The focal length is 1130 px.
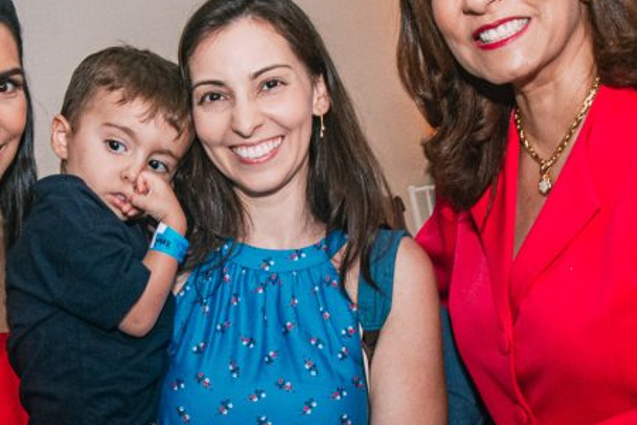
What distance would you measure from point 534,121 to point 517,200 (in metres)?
0.12

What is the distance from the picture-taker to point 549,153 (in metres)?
1.71

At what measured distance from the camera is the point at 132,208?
187 cm

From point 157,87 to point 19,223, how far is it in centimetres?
35

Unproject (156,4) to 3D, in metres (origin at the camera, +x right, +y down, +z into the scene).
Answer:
(-0.95, -1.21, 6.63)

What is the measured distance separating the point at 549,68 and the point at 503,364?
1.45 feet

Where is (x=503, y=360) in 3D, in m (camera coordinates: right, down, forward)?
(0.26, 0.21, 1.61)

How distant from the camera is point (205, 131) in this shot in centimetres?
175

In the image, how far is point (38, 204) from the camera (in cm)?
183

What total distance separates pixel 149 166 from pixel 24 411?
1.49 feet

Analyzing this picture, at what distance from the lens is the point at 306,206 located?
1839mm

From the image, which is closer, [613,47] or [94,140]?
[613,47]

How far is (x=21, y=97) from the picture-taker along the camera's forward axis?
1833 mm

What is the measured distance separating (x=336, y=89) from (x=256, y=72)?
173mm

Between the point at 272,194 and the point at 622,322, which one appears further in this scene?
the point at 272,194

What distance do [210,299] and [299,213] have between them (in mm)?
202

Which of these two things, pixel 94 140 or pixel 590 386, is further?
pixel 94 140

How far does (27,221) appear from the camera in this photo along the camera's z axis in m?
1.84

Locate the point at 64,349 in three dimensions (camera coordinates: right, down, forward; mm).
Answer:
(-384, 207, 1692)

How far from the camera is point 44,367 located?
1.69 metres

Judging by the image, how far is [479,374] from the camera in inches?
66.8
